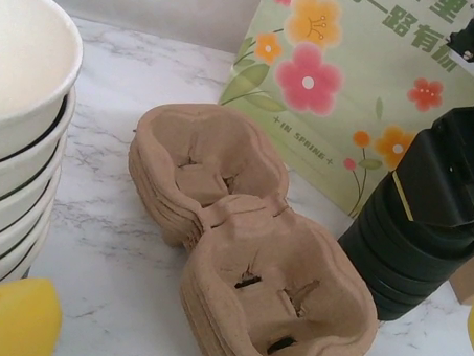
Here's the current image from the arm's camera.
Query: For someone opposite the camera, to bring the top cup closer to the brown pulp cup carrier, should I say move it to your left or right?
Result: left
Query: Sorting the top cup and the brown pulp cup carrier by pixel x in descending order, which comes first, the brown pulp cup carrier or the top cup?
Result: the brown pulp cup carrier
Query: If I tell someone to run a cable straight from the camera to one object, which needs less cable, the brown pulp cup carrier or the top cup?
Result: the top cup
